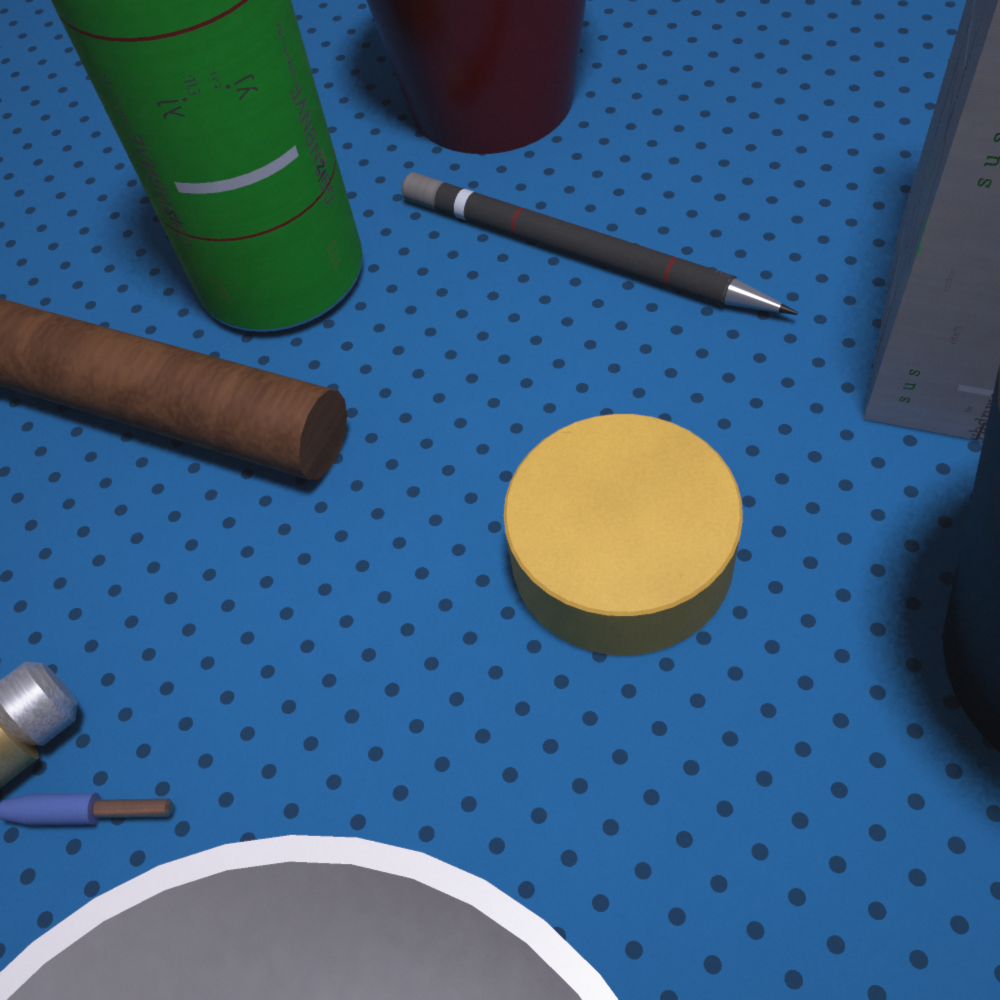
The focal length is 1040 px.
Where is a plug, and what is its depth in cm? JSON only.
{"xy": [78, 808], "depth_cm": 23.5}
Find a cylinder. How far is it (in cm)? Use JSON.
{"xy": [623, 533], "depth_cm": 24.1}
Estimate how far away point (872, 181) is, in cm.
32.5
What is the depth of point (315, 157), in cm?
27.8
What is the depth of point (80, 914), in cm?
12.0
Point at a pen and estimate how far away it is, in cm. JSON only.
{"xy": [588, 244], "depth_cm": 31.2}
